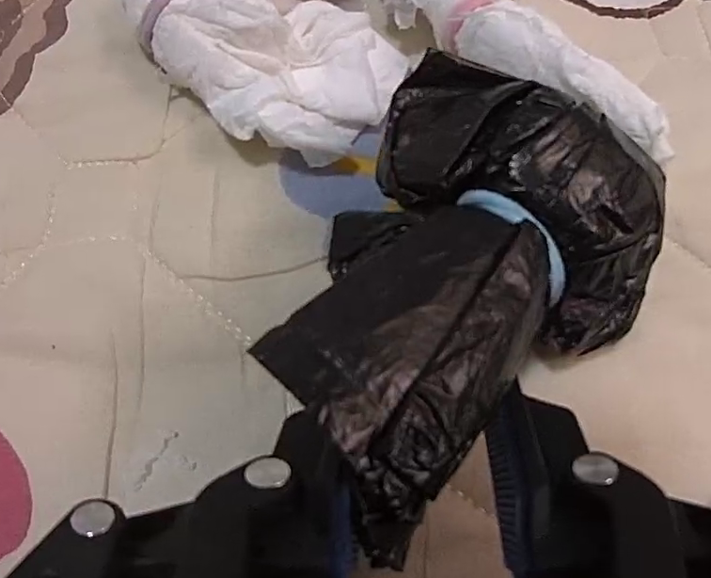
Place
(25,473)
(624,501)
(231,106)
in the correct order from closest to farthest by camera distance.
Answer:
(624,501) → (25,473) → (231,106)

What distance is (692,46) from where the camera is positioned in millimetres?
185

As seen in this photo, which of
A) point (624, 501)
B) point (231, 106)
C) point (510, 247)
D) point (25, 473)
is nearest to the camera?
point (624, 501)

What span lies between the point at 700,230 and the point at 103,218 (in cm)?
18.0

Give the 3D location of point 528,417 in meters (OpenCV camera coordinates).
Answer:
(0.028, 0.022, 0.093)

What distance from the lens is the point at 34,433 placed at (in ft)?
0.43

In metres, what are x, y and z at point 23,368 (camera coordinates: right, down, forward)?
(-0.090, 0.024, 0.138)

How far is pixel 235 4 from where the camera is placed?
0.15 m

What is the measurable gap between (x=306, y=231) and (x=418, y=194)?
43 millimetres

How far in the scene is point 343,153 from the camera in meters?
0.15

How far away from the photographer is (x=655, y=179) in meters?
0.12

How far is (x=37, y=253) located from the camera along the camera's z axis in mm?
150

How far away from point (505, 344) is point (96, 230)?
118 millimetres

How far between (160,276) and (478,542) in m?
0.10

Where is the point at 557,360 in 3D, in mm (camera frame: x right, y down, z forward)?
(51, 19, 142)

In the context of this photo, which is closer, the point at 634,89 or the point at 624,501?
the point at 624,501

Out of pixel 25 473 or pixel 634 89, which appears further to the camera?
pixel 634 89

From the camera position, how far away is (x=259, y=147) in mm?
163

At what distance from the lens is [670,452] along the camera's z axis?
5.23 inches

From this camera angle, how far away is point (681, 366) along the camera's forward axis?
0.464ft

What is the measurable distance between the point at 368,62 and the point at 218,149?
5.2 cm

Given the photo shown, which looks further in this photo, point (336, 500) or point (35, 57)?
point (35, 57)

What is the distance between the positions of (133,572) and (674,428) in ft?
0.44
